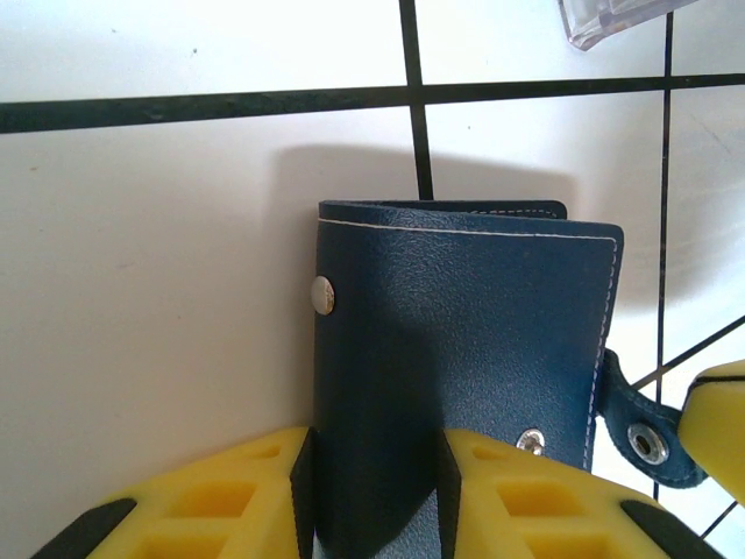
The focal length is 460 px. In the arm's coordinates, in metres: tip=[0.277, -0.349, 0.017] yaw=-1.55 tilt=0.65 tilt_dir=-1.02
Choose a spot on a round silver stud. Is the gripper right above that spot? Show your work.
Round silver stud: at (323, 295)
Spot straight below the gripper: (377, 449)
Error right in the picture ≈ -0.013 m
Error up in the picture ≈ 0.034 m
Picture right, in the arm's axes = (cos(yaw), sin(yaw)) = (cos(-1.55), sin(-1.55)) = (0.021, -1.000)
Picture up, in the arm's axes = (-sin(yaw), cos(yaw)) = (1.000, 0.021)
Move = error right × picture right + error up × picture up = -0.013 × (0.021, -1.000) + 0.034 × (1.000, 0.021) = (0.034, 0.014) m
Goal = tip + move = (0.277, -0.349) + (0.034, 0.014) = (0.311, -0.335) m
Length of the move = √(0.034² + 0.014²) = 0.037 m
Lined up (within 0.02 m)? 0.037 ≥ 0.02, so no
